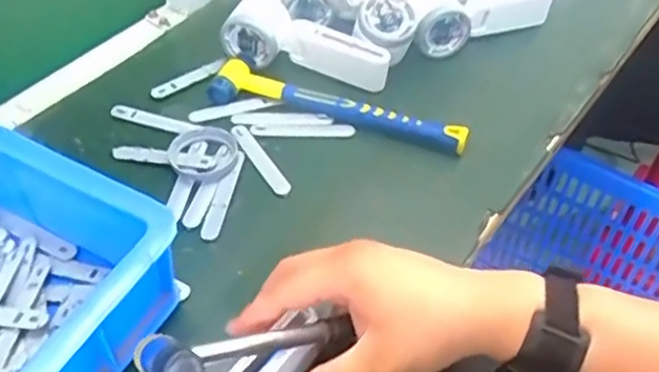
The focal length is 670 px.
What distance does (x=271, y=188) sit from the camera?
22.30 inches

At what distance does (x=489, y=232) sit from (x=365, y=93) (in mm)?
203

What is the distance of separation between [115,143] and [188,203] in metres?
0.107

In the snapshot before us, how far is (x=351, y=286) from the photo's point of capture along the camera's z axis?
41.0 cm

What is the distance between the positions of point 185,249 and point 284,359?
0.499 feet

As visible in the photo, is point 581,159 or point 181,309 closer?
point 181,309

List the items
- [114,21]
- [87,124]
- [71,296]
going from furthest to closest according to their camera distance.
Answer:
1. [114,21]
2. [87,124]
3. [71,296]

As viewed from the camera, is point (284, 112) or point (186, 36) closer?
point (284, 112)

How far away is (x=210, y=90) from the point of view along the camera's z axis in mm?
636

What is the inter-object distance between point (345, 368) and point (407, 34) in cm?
35.5

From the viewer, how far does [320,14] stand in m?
0.698

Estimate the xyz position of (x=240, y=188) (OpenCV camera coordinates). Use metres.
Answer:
(-0.075, 0.002, 0.566)

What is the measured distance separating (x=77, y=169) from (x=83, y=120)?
6.91 inches

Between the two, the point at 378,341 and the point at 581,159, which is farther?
the point at 581,159

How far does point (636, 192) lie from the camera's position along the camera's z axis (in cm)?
102.6

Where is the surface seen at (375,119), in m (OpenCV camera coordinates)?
(0.041, -0.060, 0.602)

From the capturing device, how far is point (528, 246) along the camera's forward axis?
1298 mm

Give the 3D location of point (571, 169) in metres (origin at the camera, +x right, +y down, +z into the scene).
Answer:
(0.390, -0.026, 1.077)

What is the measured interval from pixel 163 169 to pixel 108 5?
0.944 m

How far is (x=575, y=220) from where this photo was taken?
114.6 centimetres

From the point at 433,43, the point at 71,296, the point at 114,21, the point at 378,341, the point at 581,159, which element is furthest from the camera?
the point at 114,21

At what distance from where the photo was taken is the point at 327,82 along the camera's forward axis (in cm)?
66.8

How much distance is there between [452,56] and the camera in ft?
2.284
